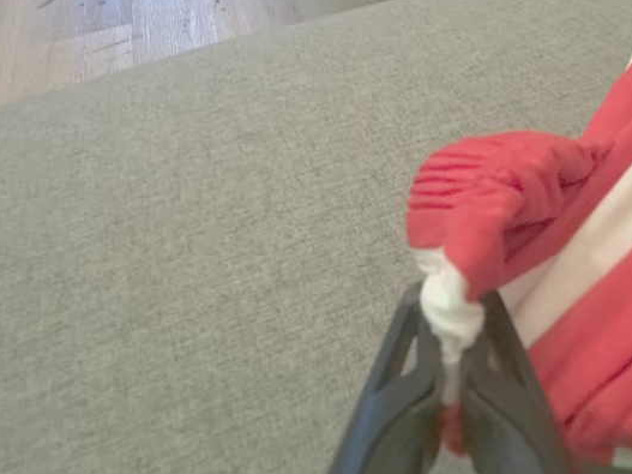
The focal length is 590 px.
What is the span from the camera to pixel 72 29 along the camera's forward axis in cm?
107.3

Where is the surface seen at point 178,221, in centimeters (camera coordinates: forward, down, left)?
(18.9, -0.5, 4.0)

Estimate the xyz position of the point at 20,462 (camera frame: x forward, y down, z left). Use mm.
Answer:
(148, 52, 66)

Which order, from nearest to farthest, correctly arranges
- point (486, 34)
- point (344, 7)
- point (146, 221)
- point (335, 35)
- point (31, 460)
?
point (31, 460) → point (146, 221) → point (486, 34) → point (335, 35) → point (344, 7)

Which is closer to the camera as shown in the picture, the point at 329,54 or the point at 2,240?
the point at 2,240

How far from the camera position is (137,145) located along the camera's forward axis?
226 millimetres

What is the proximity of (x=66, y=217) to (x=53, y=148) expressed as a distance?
0.156 ft

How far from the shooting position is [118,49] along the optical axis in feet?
3.310

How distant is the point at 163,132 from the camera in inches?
9.01

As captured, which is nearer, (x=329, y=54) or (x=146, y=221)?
(x=146, y=221)

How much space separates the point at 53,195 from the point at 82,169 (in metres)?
0.013

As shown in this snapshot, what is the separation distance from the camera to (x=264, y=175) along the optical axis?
194 millimetres

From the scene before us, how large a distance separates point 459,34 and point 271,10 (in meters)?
0.840

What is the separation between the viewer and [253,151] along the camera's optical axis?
205 millimetres

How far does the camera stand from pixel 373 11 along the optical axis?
266mm

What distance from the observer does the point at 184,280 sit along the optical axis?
0.564 ft

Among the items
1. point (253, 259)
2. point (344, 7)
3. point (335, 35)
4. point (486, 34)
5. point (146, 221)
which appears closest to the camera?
point (253, 259)

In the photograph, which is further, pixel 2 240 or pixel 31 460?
pixel 2 240

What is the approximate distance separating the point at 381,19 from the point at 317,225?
12.7cm

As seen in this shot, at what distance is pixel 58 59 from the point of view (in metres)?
1.019

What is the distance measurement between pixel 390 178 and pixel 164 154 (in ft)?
0.271

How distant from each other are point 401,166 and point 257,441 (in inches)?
3.58

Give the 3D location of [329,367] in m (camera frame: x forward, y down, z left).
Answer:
(0.142, 0.031, -0.003)
